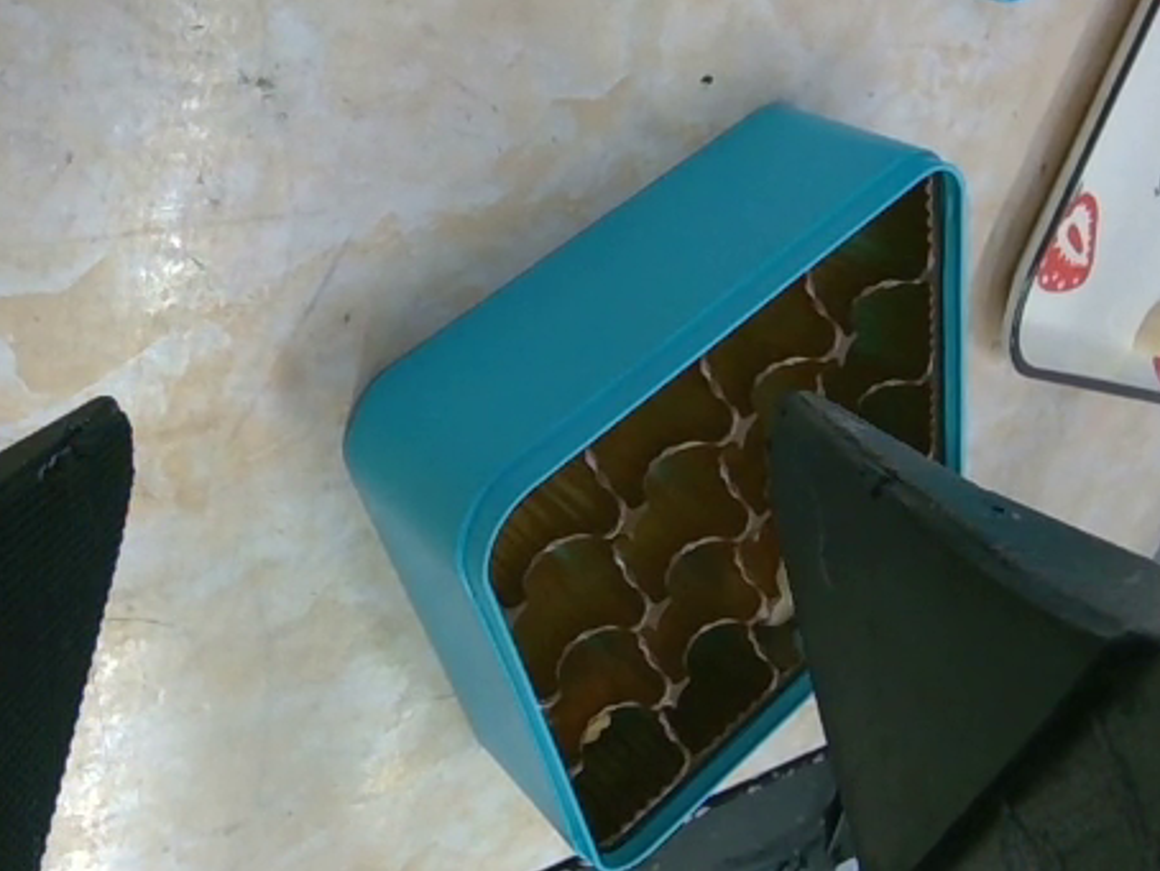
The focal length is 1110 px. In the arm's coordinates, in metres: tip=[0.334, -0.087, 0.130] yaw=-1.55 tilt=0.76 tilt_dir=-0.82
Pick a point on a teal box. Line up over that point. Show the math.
Teal box: at (489, 407)
Going straight down, the gripper lands at: (141, 203)
Error right in the picture ≈ 0.068 m
Error up in the picture ≈ -0.055 m
Picture right, in the arm's axes = (cos(yaw), sin(yaw)) = (cos(-1.55), sin(-1.55)) = (0.021, -1.000)
Picture up, in the arm's axes = (-sin(yaw), cos(yaw)) = (1.000, 0.021)
Move = error right × picture right + error up × picture up = 0.068 × (0.021, -1.000) + (-0.055) × (1.000, 0.021) = (-0.054, -0.069) m
New position = tip + move = (0.334, -0.087) + (-0.054, -0.069) = (0.280, -0.156) m
Length of the move = √((-0.054)² + (-0.069)²) = 0.088 m
Lined up before moving (within 0.02 m)? 0.088 ≥ 0.02, so no
